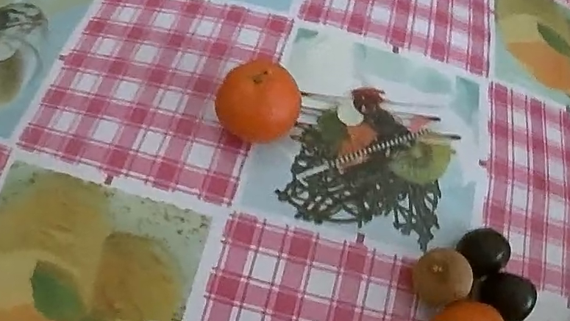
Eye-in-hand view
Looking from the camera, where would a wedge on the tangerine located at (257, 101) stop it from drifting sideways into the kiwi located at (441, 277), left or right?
right
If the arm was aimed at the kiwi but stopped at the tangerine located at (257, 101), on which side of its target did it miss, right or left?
left
